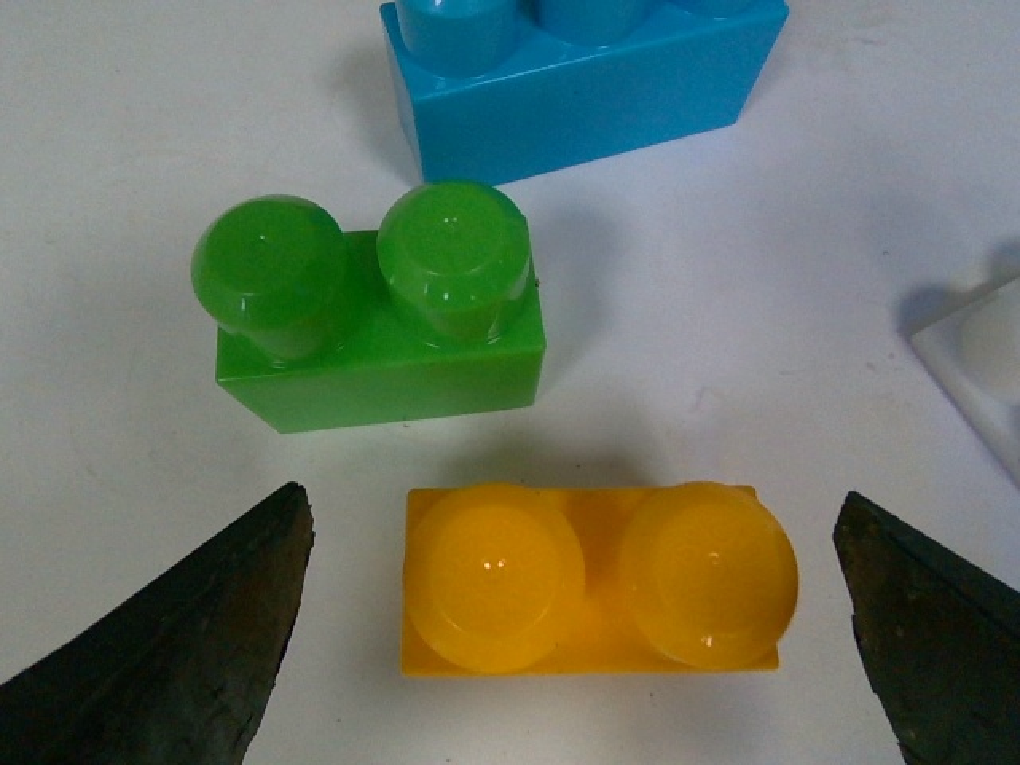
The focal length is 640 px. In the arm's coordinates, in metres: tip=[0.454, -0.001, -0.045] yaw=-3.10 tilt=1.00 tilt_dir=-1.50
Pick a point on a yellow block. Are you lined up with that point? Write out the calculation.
Yellow block: at (593, 579)
Spot straight below the gripper: (570, 516)
Offset right in the picture ≈ 0.003 m
Offset up in the picture ≈ -0.010 m
Picture right, in the arm's axes = (cos(yaw), sin(yaw)) = (cos(-3.10), sin(-3.10)) = (-0.999, -0.042)
Picture up, in the arm's axes = (-sin(yaw), cos(yaw)) = (0.042, -0.999)
Move = offset right × picture right + offset up × picture up = 0.003 × (-0.999, -0.042) + (-0.010) × (0.042, -0.999) = (-0.003, 0.010) m
Goal = tip + move = (0.454, -0.001) + (-0.003, 0.010) = (0.451, 0.009) m
Distance to move = √((-0.003)² + 0.010²) = 0.010 m
Lined up (within 0.02 m)? 0.010 < 0.02, so yes
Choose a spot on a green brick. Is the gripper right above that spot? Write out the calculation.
Green brick: at (384, 311)
Spot straight below the gripper: (570, 516)
Offset right in the picture ≈ -0.034 m
Offset up in the picture ≈ 0.038 m
Picture right, in the arm's axes = (cos(yaw), sin(yaw)) = (cos(-3.10), sin(-3.10)) = (-0.999, -0.042)
Picture up, in the arm's axes = (-sin(yaw), cos(yaw)) = (0.042, -0.999)
Move = offset right × picture right + offset up × picture up = -0.034 × (-0.999, -0.042) + 0.038 × (0.042, -0.999) = (0.036, -0.037) m
Goal = tip + move = (0.454, -0.001) + (0.036, -0.037) = (0.490, -0.038) m
Distance to move = √(0.036² + (-0.037)²) = 0.052 m
Lined up (within 0.02 m)? 0.052 ≥ 0.02, so no
